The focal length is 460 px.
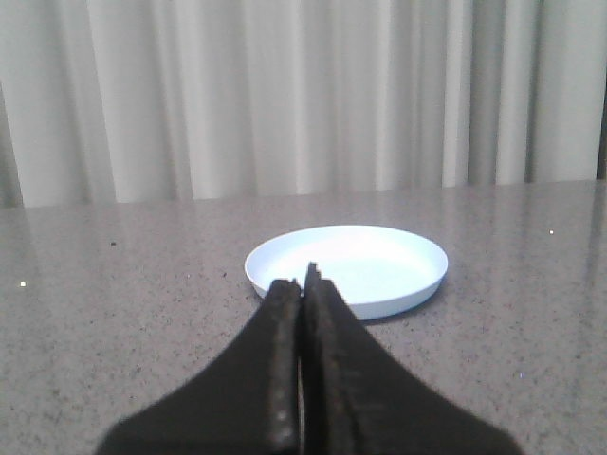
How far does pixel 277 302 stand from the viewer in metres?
0.105

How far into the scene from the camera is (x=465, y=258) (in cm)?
47.2

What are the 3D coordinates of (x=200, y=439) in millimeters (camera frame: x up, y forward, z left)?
(-27, 55, 12)

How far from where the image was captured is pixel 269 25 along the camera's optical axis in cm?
70.8

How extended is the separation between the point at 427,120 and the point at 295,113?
0.695ft

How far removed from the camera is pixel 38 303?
0.423 m

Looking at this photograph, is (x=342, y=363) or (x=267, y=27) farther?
(x=267, y=27)

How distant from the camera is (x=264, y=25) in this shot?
2.328ft

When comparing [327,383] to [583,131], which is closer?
[327,383]

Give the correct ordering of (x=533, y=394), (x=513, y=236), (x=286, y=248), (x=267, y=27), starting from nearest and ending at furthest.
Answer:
(x=533, y=394) → (x=286, y=248) → (x=513, y=236) → (x=267, y=27)

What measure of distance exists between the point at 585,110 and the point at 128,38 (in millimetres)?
715

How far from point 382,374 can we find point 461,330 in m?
0.289

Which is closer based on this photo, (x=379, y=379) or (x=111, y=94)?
(x=379, y=379)

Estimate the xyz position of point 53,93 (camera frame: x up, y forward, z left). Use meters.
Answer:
(0.179, 0.743, 0.397)

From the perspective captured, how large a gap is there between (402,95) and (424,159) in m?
0.112

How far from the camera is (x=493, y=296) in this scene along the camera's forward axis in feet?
1.273

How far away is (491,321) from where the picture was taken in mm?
348

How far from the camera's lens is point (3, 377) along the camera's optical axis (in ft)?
1.029

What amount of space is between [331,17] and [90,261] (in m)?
0.484

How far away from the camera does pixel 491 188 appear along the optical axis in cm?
73.7

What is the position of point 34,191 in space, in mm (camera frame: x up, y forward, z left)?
(26, 773, 444)

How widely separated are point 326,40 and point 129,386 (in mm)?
573

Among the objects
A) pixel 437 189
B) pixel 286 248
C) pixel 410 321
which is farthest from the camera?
pixel 437 189
